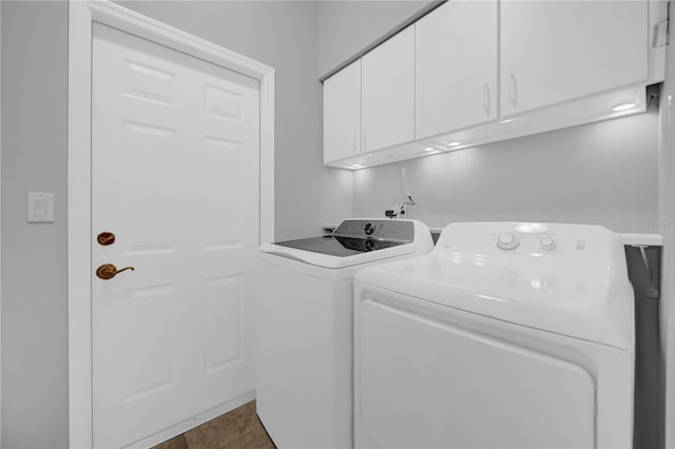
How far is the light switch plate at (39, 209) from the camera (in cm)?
118.2
